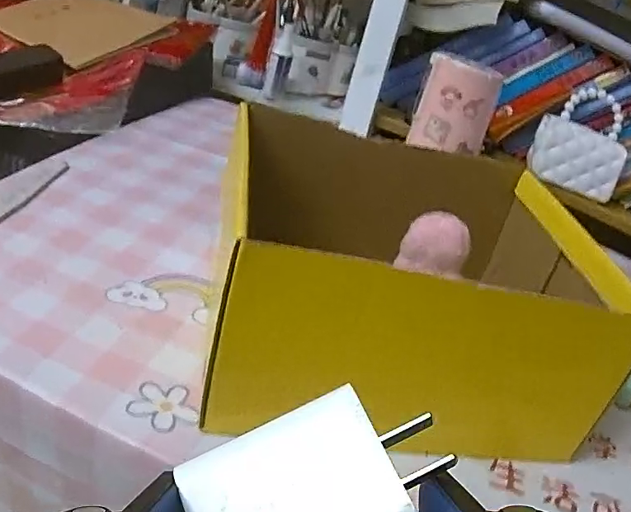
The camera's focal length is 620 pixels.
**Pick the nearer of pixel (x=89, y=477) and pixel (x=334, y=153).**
Pixel (x=89, y=477).

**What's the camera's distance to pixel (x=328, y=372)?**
11.8 inches.

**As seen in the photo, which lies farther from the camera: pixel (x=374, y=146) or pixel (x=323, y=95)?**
Pixel (x=323, y=95).

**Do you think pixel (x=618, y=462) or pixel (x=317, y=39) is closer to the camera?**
Pixel (x=618, y=462).

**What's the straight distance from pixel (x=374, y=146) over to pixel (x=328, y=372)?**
8.7 inches.

